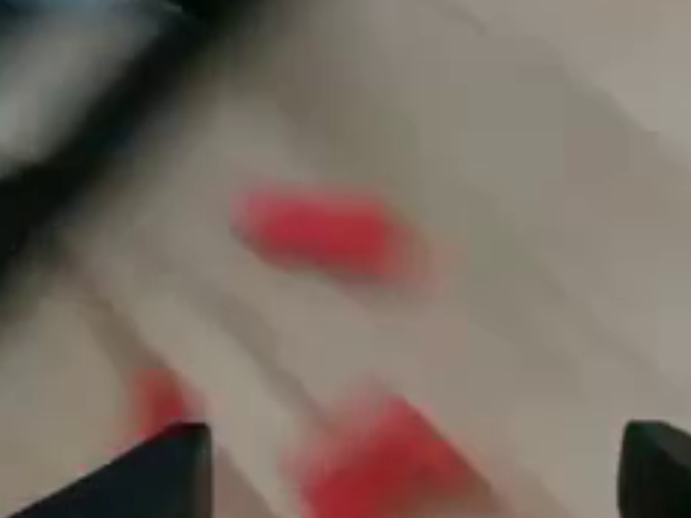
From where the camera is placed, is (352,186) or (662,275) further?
(352,186)

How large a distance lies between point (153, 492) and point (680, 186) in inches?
13.78

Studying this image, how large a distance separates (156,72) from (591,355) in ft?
1.062

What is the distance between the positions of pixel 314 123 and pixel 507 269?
0.492 ft

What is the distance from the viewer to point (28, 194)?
1.896ft

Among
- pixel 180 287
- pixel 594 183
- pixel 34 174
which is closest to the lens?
pixel 594 183

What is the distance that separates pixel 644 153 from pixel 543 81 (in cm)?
6.6

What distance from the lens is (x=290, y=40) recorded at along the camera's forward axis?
549 millimetres

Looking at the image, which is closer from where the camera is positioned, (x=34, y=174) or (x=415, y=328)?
(x=415, y=328)

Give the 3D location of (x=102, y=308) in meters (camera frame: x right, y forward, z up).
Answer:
(-0.136, 0.535, -0.028)

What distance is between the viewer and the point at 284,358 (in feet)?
1.499

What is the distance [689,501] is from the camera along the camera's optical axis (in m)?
0.087

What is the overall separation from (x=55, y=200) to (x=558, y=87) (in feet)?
1.014

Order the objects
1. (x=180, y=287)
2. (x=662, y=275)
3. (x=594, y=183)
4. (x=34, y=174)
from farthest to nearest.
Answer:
(x=34, y=174)
(x=180, y=287)
(x=594, y=183)
(x=662, y=275)

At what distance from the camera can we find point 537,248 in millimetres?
413

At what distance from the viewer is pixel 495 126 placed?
452 mm

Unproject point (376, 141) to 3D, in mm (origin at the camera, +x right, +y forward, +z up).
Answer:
(16, 486, 59)

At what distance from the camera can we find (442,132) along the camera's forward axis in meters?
0.467

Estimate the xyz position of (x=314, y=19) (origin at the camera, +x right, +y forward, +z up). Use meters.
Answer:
(-0.018, 0.546, 0.135)

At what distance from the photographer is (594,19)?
45.0 cm

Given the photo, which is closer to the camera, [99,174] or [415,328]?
[415,328]

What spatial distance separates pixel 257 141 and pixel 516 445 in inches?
9.22

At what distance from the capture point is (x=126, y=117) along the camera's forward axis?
1.891ft
